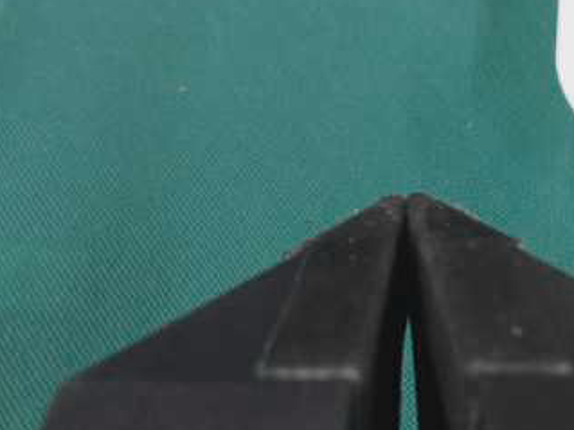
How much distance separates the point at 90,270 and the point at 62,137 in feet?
0.133

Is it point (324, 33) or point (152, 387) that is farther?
point (324, 33)

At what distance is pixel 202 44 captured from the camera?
332 millimetres

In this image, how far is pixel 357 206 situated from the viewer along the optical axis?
0.309 meters

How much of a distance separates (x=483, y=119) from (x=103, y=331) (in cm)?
12.8

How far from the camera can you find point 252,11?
0.342 m

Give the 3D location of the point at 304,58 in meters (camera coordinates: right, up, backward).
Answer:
(0.005, 0.045, -0.336)

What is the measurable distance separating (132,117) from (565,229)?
0.397 ft

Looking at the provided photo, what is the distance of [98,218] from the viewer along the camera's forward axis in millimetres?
293

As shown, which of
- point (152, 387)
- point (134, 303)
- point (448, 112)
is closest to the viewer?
point (152, 387)

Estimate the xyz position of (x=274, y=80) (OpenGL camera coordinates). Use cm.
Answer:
(-0.3, 3.8, -32.9)

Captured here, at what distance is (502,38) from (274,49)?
0.073 metres

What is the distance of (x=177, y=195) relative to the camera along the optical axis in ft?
0.987

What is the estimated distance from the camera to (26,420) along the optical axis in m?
0.259

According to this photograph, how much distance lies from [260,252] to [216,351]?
0.656 ft

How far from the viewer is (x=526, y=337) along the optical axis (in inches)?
3.69

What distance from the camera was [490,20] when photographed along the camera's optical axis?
14.13 inches

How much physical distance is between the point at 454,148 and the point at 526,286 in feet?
0.732

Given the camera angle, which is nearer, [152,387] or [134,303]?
[152,387]

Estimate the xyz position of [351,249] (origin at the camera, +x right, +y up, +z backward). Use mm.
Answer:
(7, -4, -125)

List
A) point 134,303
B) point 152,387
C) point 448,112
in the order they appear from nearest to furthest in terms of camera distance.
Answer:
point 152,387, point 134,303, point 448,112

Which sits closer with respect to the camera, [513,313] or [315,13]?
[513,313]

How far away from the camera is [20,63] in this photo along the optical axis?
31.6 centimetres
